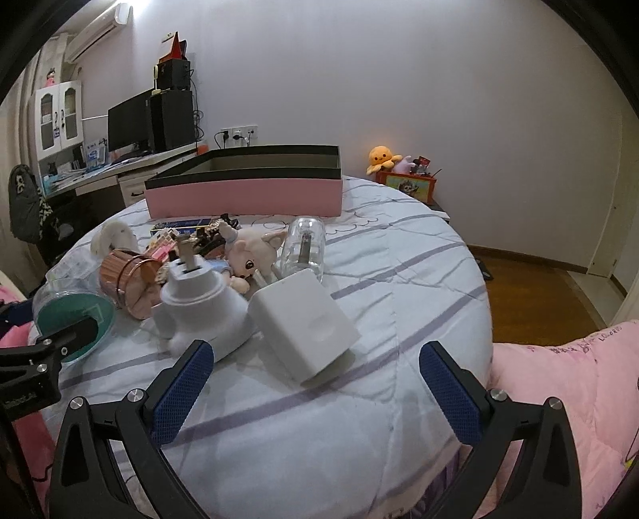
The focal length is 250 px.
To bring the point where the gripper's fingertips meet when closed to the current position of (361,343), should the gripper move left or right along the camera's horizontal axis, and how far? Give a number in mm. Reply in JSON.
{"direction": "right", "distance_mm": 25}

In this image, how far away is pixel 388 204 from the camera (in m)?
0.315

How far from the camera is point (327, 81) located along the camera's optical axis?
1.047m

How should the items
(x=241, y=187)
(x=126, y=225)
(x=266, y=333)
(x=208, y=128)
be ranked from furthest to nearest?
(x=208, y=128) → (x=241, y=187) → (x=126, y=225) → (x=266, y=333)

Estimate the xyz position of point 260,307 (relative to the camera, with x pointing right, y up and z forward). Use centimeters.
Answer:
(-2.5, -1.6, 11.3)

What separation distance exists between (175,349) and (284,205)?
0.211 m

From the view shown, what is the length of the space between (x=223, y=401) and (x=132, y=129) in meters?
1.836

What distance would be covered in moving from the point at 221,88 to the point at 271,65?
0.328m

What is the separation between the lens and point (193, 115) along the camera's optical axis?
1.141 meters

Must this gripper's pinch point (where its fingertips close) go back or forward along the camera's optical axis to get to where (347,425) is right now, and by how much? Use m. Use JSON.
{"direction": "back", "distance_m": 0.036}

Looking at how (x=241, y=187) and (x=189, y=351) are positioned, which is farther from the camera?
(x=241, y=187)

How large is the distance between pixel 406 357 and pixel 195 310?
111 mm

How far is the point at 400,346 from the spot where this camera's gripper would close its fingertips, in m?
0.048

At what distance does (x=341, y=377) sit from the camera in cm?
11.4

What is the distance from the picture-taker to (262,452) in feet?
0.265

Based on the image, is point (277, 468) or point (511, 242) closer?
point (277, 468)

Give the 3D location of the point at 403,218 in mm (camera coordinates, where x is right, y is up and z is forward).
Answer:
(105, 65, 273)

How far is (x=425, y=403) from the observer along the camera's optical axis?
0.325 feet

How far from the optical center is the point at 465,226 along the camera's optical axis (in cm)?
146.0

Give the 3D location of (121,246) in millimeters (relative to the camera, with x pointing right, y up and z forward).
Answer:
(-189, 26, 186)

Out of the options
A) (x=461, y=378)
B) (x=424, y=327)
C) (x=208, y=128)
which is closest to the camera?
(x=461, y=378)

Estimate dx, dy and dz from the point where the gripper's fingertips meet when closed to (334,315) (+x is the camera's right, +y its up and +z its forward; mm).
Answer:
(9, 15, -6)

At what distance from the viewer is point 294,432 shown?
0.090 meters

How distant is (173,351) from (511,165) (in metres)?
1.900

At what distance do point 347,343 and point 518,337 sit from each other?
1333 millimetres

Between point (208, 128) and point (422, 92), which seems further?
point (208, 128)

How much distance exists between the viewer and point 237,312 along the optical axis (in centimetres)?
12.3
